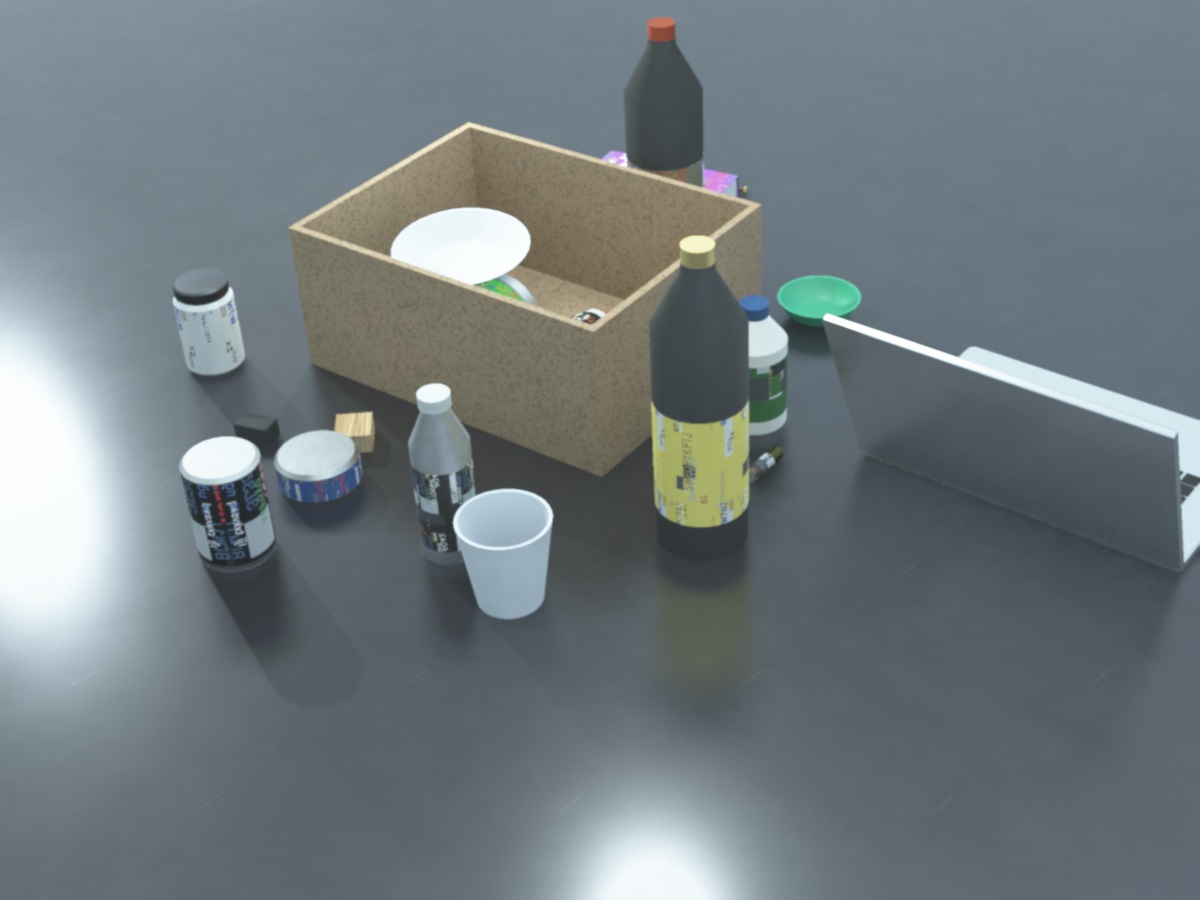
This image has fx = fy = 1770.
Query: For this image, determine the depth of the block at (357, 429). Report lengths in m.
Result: 1.82m
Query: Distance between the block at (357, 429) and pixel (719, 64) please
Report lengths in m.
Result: 1.03m
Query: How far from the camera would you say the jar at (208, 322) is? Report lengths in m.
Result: 1.91m
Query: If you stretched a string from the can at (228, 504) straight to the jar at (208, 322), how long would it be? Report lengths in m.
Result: 0.35m
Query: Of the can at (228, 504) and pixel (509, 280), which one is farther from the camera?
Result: pixel (509, 280)
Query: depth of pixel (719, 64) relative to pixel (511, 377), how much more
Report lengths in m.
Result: 0.81m
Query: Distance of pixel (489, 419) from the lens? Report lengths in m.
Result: 1.83m
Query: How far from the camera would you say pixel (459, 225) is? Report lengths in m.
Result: 1.96m
